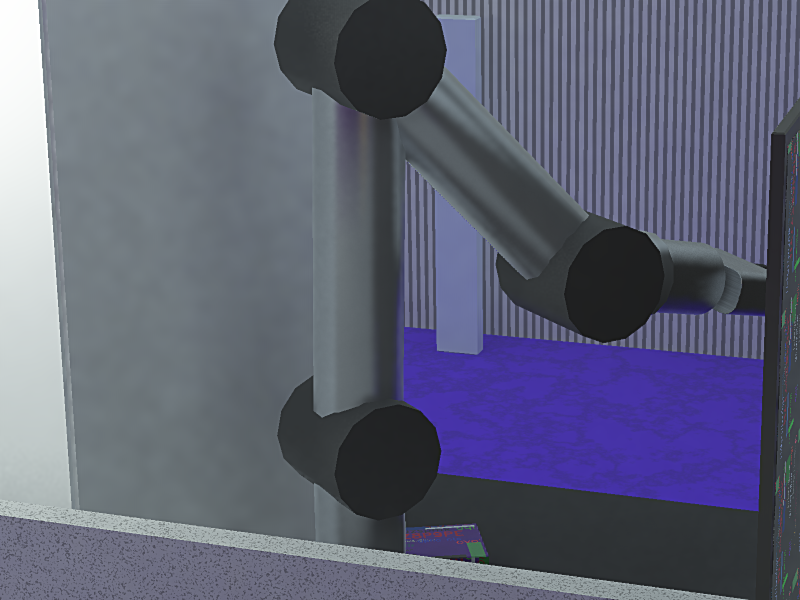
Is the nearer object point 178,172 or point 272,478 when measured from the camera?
point 178,172

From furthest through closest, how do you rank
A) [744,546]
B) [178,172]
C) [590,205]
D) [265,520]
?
[590,205], [744,546], [265,520], [178,172]

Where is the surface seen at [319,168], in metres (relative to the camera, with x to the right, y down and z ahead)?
(-0.059, -0.096, 1.521)

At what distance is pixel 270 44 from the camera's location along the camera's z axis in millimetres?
1642

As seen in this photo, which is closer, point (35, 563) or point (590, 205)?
point (35, 563)

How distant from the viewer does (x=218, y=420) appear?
1.63 m

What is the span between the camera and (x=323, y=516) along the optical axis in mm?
1594

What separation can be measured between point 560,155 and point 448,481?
312.2 cm

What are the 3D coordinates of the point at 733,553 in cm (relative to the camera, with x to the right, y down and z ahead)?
(29.5, 22.4, 183.8)

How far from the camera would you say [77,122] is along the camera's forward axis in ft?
4.63

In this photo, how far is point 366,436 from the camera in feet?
5.06

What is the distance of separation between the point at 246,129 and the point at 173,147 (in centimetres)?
10.8

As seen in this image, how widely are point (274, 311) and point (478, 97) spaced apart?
10.807 feet

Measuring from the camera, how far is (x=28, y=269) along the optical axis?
1.42 metres

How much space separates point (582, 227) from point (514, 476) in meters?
2.79

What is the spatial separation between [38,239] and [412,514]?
0.63 meters

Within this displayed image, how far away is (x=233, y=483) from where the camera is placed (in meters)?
1.67

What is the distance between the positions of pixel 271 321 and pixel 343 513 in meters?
0.19

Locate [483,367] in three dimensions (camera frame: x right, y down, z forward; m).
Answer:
(0.202, 0.163, 5.017)

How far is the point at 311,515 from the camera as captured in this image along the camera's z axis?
179.7 centimetres

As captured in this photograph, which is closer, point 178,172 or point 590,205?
point 178,172

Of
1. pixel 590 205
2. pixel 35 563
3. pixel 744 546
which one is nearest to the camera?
pixel 35 563

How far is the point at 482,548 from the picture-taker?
5.869 feet
